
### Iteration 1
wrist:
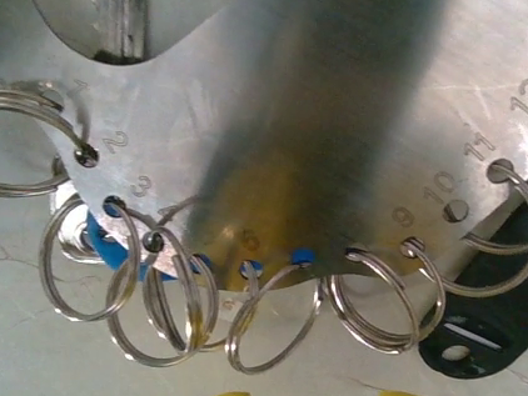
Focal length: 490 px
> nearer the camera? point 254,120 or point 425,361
point 254,120
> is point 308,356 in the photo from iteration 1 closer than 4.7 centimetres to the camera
no
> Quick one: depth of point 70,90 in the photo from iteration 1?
8.6 centimetres

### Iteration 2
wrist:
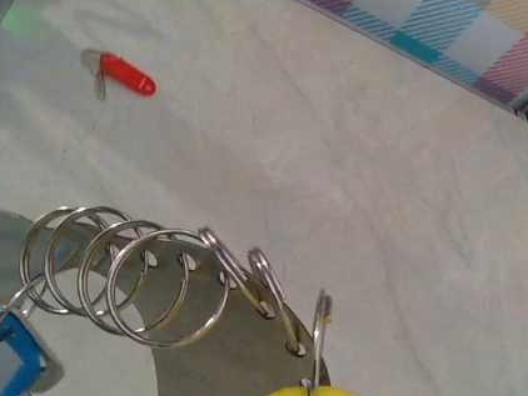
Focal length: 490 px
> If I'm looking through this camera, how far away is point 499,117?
72.1 centimetres

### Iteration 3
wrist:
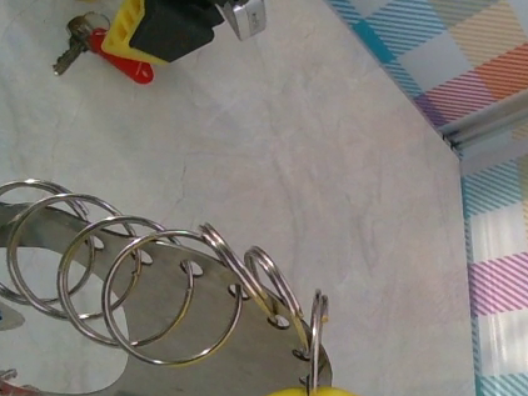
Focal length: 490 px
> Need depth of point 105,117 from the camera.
33.3 centimetres
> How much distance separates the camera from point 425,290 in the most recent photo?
57.6 centimetres
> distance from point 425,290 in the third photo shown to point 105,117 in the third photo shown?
41.9 centimetres
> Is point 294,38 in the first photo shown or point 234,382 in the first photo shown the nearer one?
point 294,38 in the first photo shown
